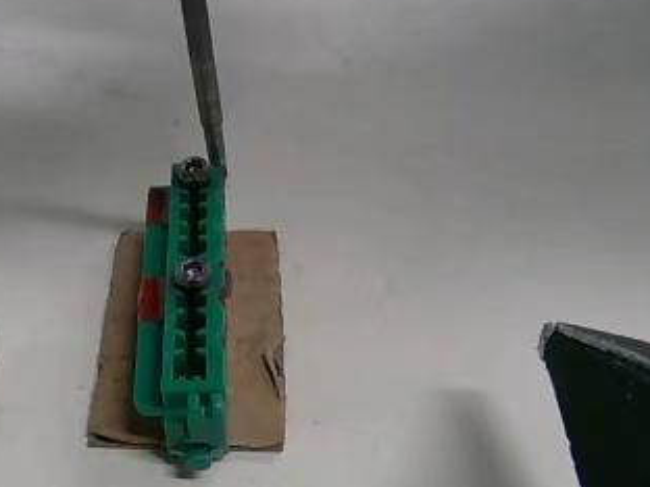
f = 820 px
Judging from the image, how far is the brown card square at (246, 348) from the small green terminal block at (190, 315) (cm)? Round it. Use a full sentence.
The actual distance between the brown card square at (246, 348) and the small green terminal block at (190, 315) is close to 1 cm.
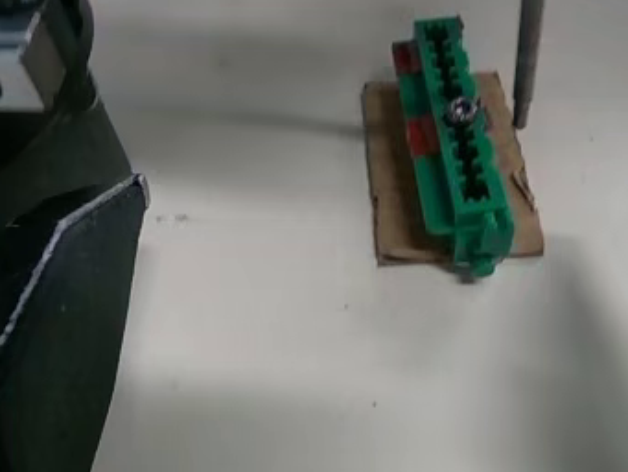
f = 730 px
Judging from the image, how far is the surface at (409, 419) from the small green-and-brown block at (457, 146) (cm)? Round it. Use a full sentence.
The actual distance between the surface at (409, 419) and the small green-and-brown block at (457, 146) is close to 4 cm.
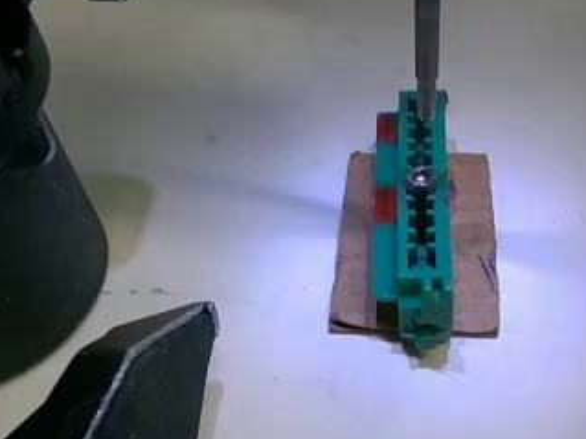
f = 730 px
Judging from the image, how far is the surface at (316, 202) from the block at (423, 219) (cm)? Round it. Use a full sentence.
The actual distance between the surface at (316, 202) and the block at (423, 219) is close to 2 cm.
